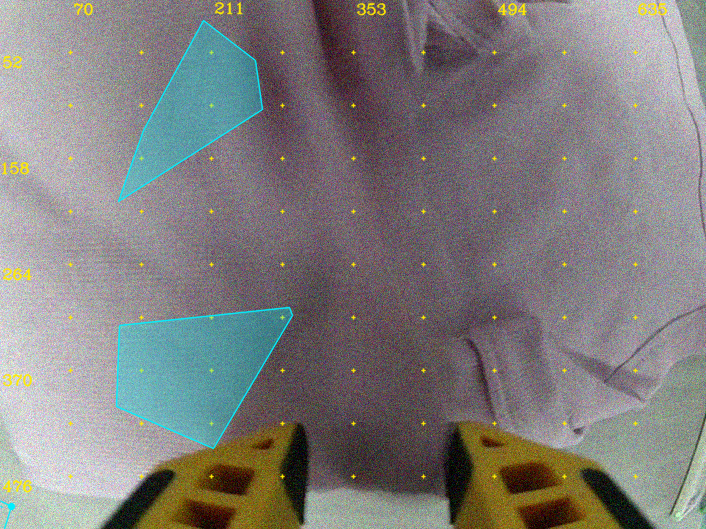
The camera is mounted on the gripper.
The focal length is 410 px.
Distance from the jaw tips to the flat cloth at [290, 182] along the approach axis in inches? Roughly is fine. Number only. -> 2
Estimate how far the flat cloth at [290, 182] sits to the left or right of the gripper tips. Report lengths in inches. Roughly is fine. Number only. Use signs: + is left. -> +1
